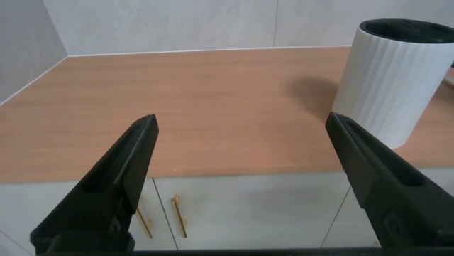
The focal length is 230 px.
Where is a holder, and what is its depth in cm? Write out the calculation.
Pixel: (390, 78)
Edges: (351, 46), (433, 95)
Size in the image = sqrt((433 - 351)**2 + (95 - 46)**2) = 96 px
Real size ~ 15.2 cm
Depth = focal length * real size / size in the image = 230 * 15.2 / 96 = 36.4 cm
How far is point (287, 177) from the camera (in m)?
0.44
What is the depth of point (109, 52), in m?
0.87
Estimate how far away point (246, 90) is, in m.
0.63
